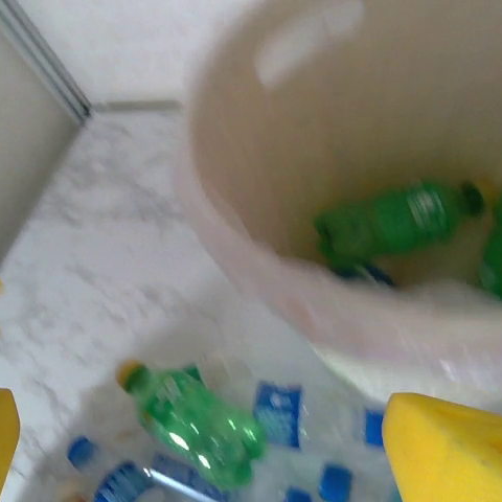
Question: On a slide of this picture viewed from its reverse side, which way from the green bottle @ (218, 436) is the yellow cap @ (130, 366), right or left?
Options: right | left
Answer: right

Question: If the wrist camera were rolled a half turn about its viewing axis before the shot, which side of the green bottle @ (218, 436) would the yellow cap @ (130, 366) appear on, right or left?
Options: left | right
Answer: right

